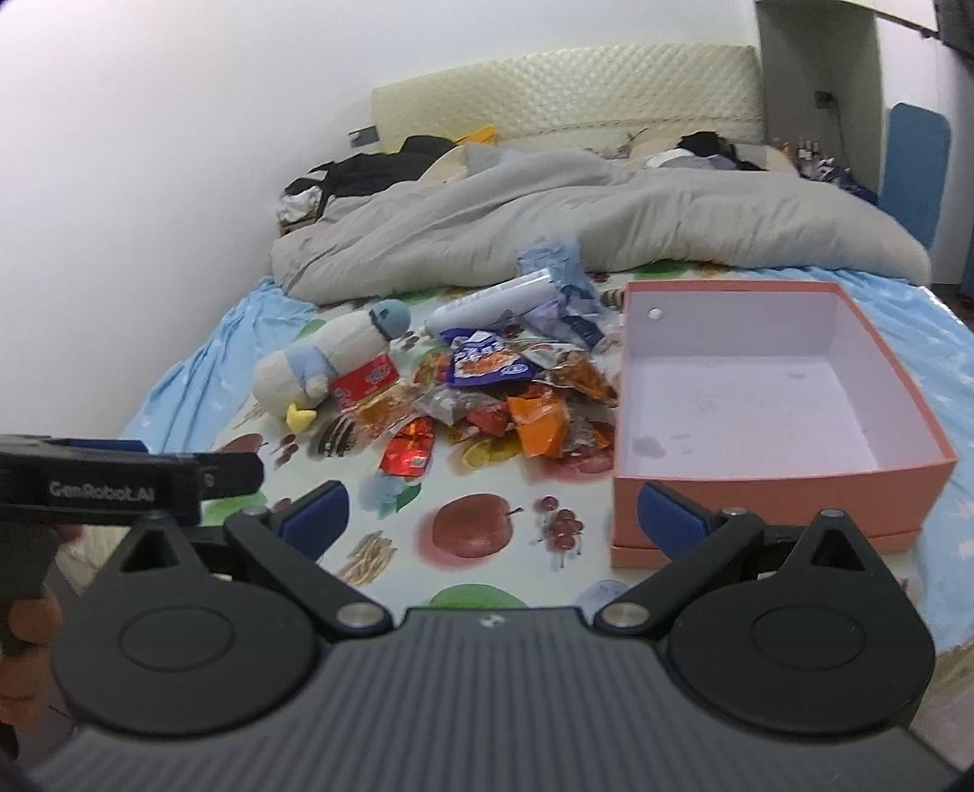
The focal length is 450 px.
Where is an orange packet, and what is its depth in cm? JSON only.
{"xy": [539, 413], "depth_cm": 49.8}
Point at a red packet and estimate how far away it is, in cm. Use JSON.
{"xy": [377, 375], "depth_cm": 66.4}
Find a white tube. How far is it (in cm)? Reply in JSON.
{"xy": [485, 309], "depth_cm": 70.9}
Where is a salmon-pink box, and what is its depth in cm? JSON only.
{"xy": [762, 397], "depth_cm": 49.6}
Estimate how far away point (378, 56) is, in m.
1.735
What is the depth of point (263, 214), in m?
1.750
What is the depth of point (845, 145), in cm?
135.9
